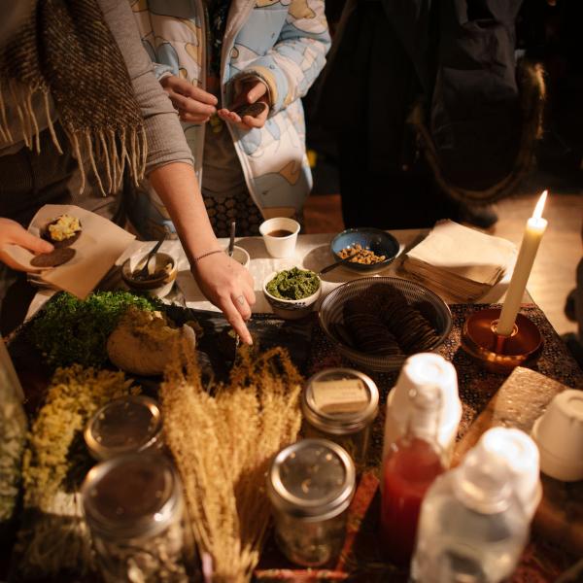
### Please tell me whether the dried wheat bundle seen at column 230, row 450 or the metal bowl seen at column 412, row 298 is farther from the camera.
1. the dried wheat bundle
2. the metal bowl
2

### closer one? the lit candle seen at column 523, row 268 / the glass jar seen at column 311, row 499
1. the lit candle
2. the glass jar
2

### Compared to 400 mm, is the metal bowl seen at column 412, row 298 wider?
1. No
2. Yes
1

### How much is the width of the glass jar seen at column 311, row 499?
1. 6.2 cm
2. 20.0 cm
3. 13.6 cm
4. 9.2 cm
4

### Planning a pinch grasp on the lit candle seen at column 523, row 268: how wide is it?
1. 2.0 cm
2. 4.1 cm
1

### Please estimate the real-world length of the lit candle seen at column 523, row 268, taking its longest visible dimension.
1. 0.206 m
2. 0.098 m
1

